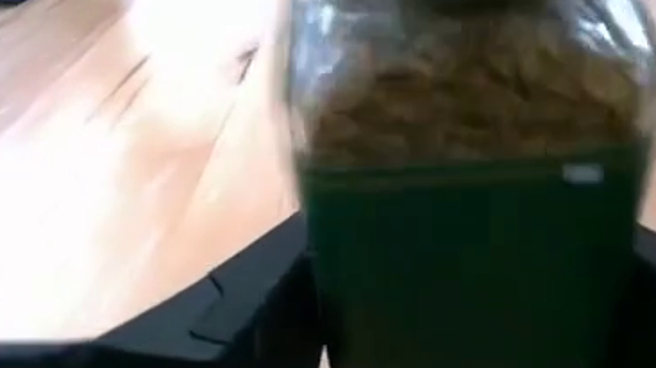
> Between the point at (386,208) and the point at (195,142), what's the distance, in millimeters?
156 mm
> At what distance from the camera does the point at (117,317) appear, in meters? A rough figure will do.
0.15 m
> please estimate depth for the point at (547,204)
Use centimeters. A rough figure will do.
7 cm
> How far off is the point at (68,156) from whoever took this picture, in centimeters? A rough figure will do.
22 cm
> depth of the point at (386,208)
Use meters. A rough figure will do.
0.07 m
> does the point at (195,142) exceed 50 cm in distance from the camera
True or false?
False
